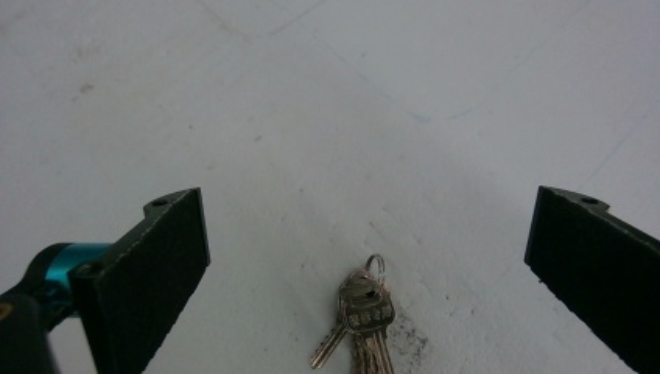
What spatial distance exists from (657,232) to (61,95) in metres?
0.362

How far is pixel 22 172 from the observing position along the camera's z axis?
20.8 centimetres

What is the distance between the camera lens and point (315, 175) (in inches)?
7.67

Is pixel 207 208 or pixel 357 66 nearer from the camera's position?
pixel 207 208

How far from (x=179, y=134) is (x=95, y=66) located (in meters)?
0.088

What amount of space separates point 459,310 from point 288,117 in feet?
0.470

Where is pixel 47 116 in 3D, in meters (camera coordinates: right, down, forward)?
(-0.185, -0.046, 0.220)

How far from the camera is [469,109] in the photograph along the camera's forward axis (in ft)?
0.663

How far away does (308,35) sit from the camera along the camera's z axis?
0.229m

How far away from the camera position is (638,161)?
185 mm

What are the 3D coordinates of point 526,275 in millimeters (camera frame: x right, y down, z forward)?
(100, 45, 170)

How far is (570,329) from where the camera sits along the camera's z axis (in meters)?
0.161

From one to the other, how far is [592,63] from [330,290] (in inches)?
8.26

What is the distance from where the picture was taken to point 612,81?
0.202 m

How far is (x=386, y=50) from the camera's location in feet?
0.722

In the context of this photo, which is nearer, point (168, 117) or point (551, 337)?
point (551, 337)

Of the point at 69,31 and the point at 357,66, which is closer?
the point at 357,66
